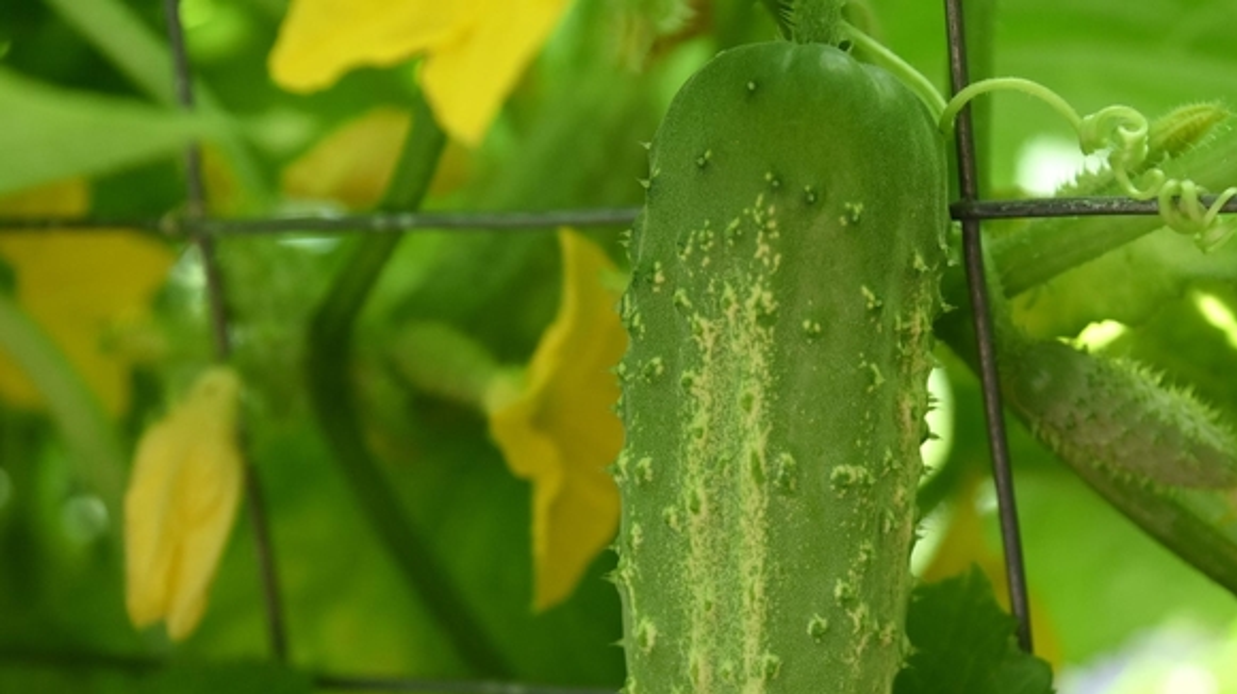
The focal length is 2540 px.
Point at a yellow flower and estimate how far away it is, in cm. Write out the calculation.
Location: (567, 426)
Endpoints: (550, 605), (580, 239)
Size in pixels = √((580 − 550)² + (605 − 239)²) = 367 px
Real size ≈ 5.9 cm
Depth = focal length × real size / size in pixels = 2540 × 5.9 / 367 = 40.8 cm
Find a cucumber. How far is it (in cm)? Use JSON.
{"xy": [773, 477], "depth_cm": 31.5}
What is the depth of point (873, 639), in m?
0.32
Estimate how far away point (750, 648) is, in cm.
31.7
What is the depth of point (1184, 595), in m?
0.52
